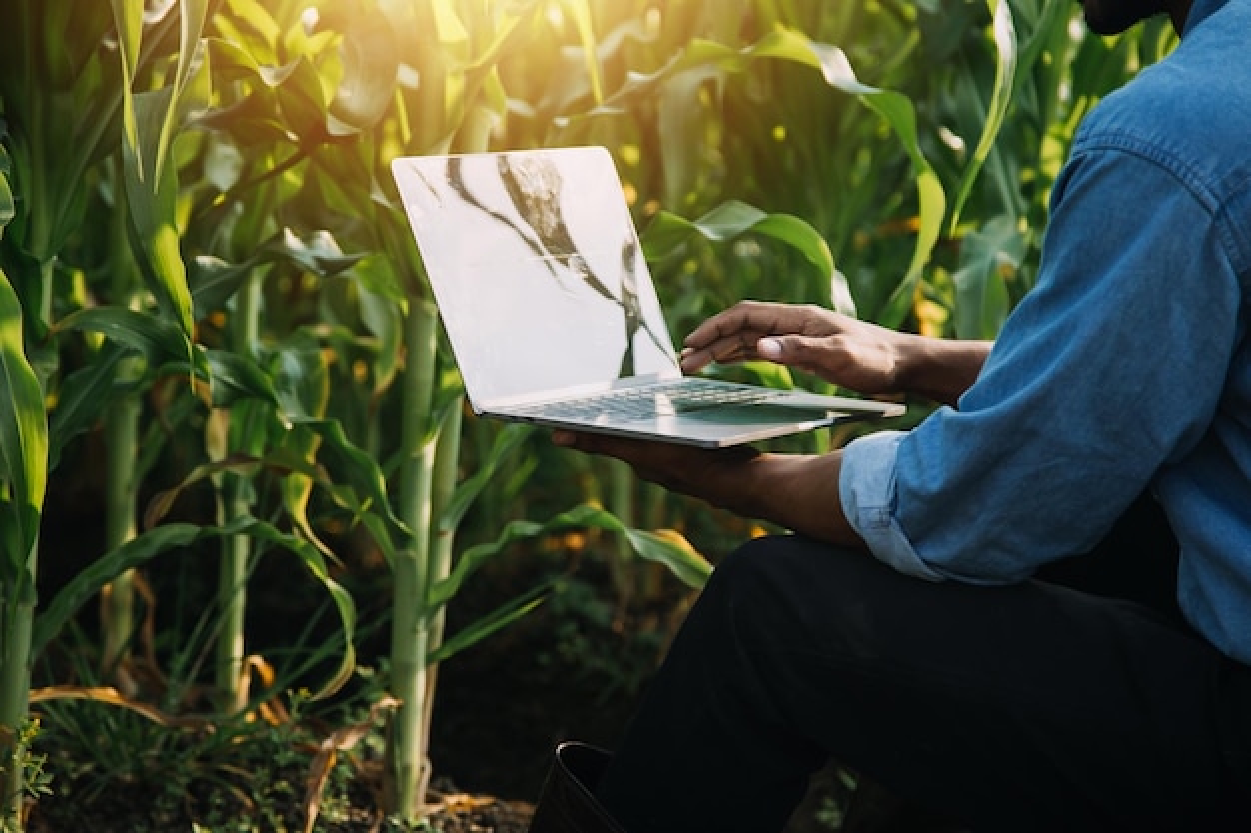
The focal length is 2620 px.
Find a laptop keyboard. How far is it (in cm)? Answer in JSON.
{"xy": [650, 400], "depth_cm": 213.9}
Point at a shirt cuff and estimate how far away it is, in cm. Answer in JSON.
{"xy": [878, 502], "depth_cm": 185.8}
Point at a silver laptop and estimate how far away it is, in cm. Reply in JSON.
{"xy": [572, 304], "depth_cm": 222.1}
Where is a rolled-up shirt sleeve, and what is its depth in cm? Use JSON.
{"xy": [1064, 388], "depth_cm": 176.2}
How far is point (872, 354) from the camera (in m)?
2.201
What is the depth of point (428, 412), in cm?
239.9
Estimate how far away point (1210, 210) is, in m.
1.718
